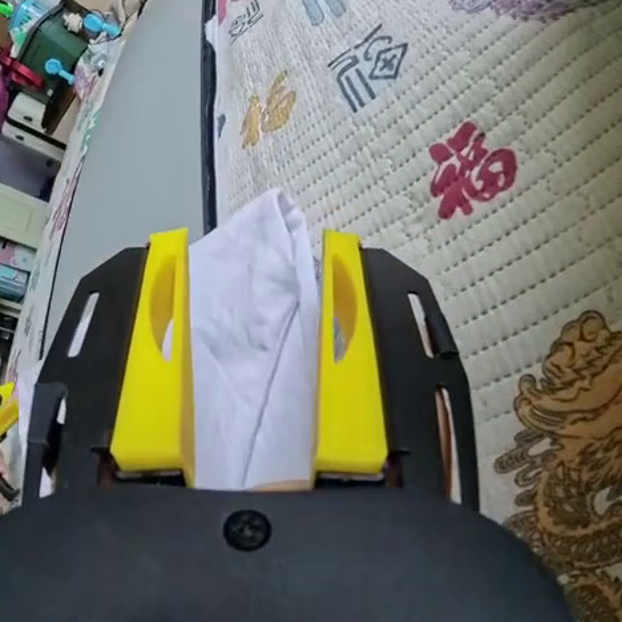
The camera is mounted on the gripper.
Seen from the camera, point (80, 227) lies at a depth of 56.3 cm.
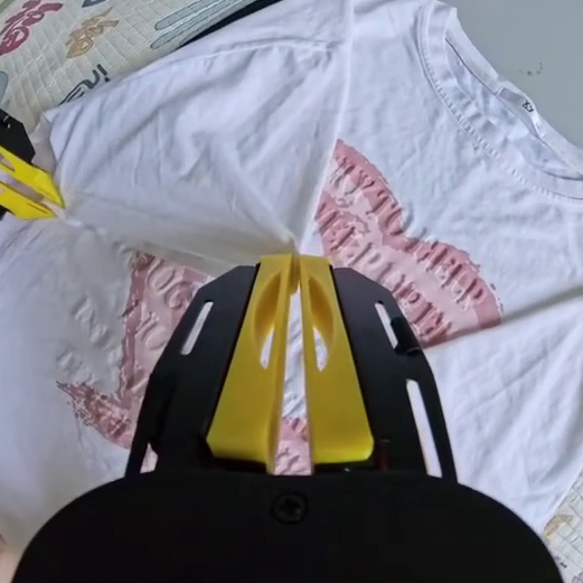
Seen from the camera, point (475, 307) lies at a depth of 20.5 cm.
